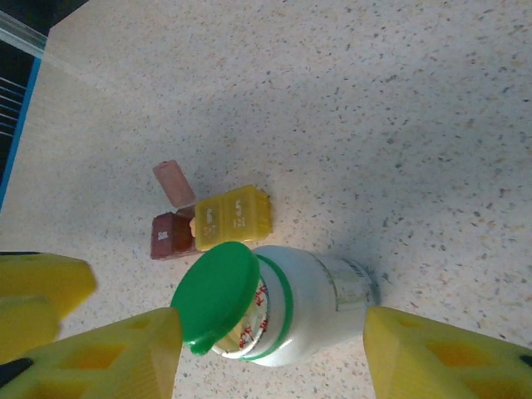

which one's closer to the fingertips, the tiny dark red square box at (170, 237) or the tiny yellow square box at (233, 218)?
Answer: tiny yellow square box
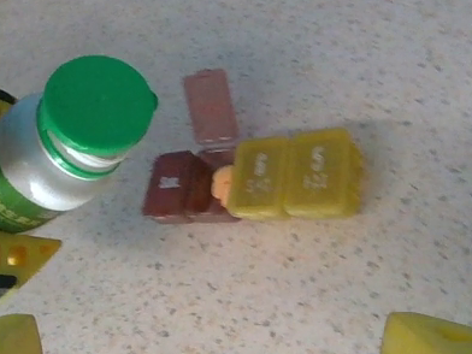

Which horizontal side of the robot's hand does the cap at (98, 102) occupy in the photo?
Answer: left
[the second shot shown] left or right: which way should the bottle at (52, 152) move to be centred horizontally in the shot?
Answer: right
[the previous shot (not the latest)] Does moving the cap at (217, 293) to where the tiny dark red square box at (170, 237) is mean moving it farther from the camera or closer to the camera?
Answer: farther
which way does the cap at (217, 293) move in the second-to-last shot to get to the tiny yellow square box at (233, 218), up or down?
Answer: up
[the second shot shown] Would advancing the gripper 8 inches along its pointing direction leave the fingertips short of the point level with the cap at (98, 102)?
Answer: no
